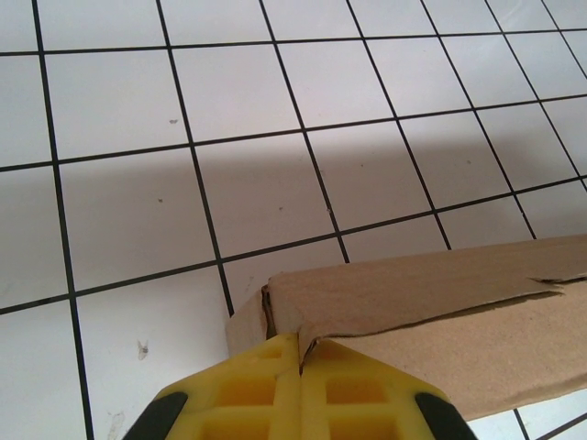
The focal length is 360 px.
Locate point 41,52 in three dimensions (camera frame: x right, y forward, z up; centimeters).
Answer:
(-20.2, 29.0, 13.7)

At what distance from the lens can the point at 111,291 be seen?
9.72 inches

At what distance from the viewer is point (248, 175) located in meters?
0.299

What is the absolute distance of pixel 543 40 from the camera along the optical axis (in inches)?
18.05

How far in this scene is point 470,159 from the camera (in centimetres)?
36.4

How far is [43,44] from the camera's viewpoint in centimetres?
29.3

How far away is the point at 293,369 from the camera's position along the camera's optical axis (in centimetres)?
7.2

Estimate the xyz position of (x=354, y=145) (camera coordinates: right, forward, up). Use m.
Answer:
(0.058, 0.335, 0.071)

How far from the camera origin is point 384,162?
0.337m

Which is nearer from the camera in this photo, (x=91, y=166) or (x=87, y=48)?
(x=91, y=166)

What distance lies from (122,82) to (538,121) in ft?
1.426

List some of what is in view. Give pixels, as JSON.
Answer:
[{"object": "paper box", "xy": [440, 302]}]

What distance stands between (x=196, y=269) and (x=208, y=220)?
0.039m

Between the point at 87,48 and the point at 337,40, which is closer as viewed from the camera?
the point at 87,48

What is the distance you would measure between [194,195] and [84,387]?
14.7 cm

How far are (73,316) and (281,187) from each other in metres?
0.176

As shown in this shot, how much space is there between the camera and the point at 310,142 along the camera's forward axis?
32.4 cm

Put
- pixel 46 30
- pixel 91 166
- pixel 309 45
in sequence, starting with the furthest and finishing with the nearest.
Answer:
pixel 309 45 > pixel 46 30 > pixel 91 166
